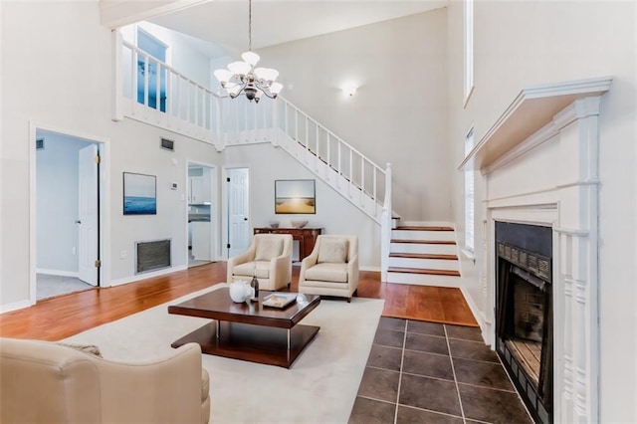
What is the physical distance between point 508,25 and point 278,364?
2891mm

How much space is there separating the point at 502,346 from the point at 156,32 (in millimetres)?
8752

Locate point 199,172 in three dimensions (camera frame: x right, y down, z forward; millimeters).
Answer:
(-3441, -1137, 8602)

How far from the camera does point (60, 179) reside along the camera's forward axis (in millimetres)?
5492

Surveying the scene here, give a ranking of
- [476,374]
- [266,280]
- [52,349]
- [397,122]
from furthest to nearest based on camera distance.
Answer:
1. [397,122]
2. [266,280]
3. [476,374]
4. [52,349]

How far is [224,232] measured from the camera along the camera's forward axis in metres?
7.15

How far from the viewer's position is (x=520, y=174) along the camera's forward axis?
183cm

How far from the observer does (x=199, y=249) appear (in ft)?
24.1

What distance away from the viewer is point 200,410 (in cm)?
135

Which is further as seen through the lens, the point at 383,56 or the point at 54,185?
the point at 383,56

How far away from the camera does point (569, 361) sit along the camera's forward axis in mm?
1183

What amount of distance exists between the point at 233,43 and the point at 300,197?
419 centimetres

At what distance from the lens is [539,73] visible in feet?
4.92

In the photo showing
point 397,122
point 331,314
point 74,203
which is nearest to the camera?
point 331,314

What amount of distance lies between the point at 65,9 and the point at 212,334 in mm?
4911

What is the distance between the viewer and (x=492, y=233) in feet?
8.26

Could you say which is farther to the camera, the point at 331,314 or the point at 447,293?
the point at 447,293

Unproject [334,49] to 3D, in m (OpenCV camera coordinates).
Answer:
(0.39, -3.83, 6.99)

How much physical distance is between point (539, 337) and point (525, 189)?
37.4 inches

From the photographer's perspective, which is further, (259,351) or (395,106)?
(395,106)

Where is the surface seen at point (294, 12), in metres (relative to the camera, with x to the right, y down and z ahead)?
(-0.49, -4.03, 6.00)

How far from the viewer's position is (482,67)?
8.85ft

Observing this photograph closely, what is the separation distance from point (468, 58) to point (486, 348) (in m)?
3.29
